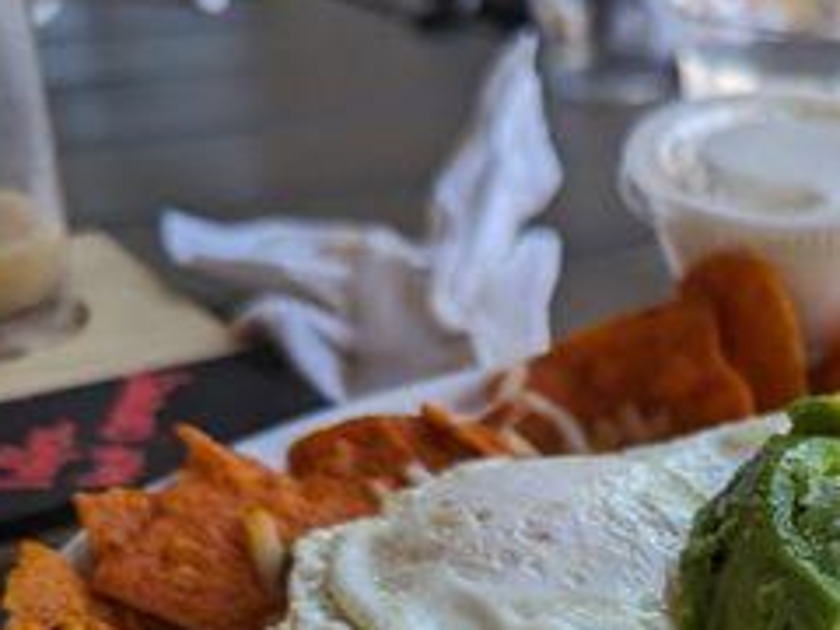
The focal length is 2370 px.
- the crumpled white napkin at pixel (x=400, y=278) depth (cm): 58.3
